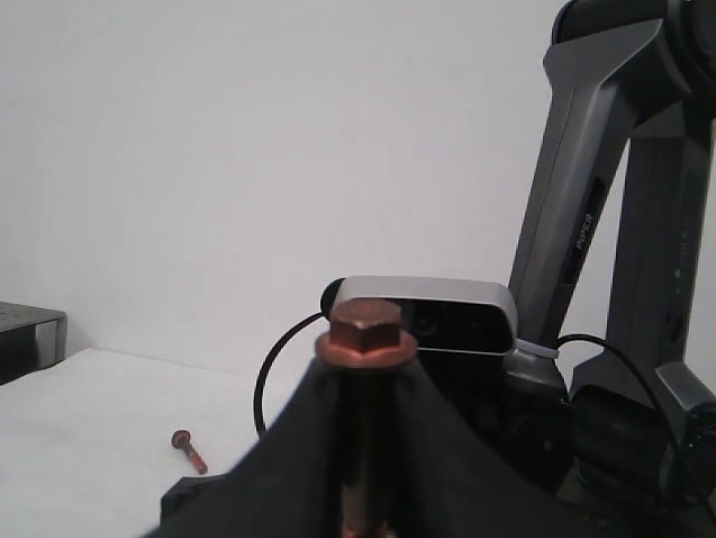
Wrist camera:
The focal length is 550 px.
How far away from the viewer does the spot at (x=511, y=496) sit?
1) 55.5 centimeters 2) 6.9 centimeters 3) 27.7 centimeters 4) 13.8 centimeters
2) 6.9 centimeters
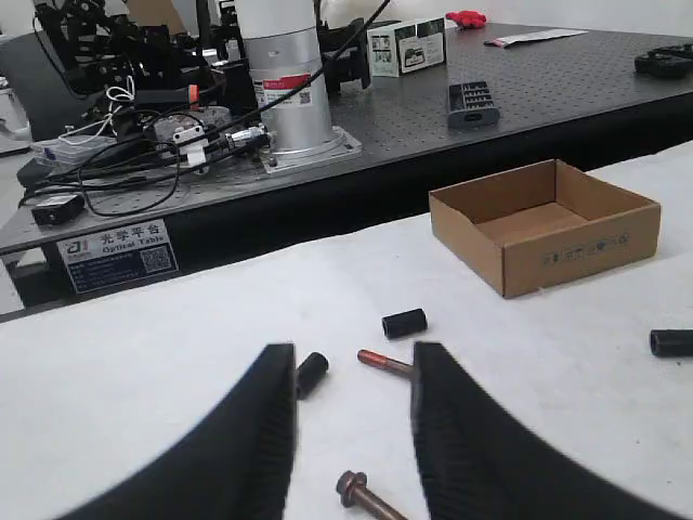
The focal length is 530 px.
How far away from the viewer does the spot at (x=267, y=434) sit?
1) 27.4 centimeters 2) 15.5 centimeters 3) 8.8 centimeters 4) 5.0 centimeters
3) 8.8 centimeters
